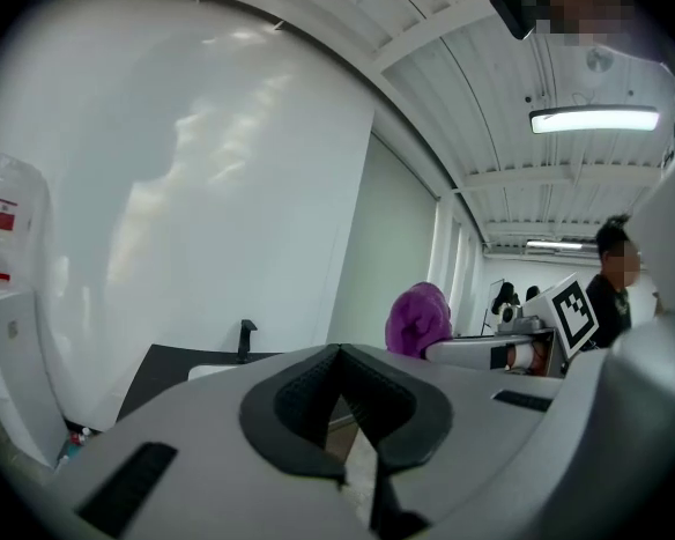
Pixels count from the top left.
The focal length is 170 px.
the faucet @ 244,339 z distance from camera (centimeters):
66
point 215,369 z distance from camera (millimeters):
566
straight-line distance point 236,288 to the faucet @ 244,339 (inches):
9
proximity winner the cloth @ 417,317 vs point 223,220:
cloth @ 417,317
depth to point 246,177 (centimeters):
71
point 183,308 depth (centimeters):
61
